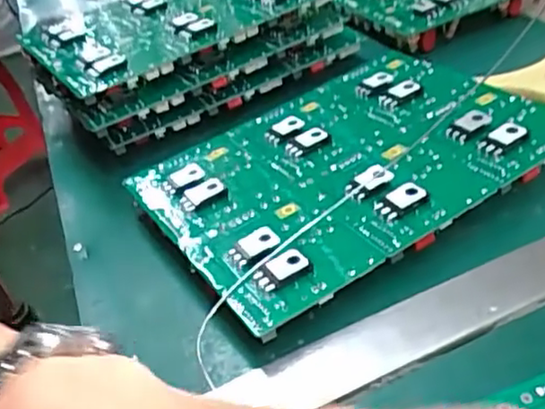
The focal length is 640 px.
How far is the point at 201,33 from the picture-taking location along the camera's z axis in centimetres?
46.7

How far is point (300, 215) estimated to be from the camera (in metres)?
0.34

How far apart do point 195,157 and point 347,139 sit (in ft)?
0.31

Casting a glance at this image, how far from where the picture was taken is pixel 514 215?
0.33m

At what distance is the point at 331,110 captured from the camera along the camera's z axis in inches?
16.58

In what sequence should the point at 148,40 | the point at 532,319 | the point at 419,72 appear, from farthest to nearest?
the point at 148,40, the point at 419,72, the point at 532,319

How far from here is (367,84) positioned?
43.4 centimetres

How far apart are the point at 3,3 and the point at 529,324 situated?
1585mm

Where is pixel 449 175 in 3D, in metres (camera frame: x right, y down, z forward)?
(0.094, -0.015, 0.340)

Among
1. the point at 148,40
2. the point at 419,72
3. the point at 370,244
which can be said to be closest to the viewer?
the point at 370,244

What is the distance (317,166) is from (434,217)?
0.270 feet

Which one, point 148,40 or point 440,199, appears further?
point 148,40

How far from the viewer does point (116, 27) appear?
0.53m

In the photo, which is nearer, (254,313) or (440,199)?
(254,313)

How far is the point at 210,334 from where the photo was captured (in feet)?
1.02

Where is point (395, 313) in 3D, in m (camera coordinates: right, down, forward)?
(0.056, 0.050, 0.293)

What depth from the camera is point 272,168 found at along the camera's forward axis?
0.38 m

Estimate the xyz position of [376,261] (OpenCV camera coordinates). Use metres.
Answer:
(0.049, 0.027, 0.300)

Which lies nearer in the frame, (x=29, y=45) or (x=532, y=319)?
(x=532, y=319)

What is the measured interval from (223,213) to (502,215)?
14.8 cm

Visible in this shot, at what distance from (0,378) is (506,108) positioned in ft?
0.99

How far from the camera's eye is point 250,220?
1.118 ft

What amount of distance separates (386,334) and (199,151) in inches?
7.16
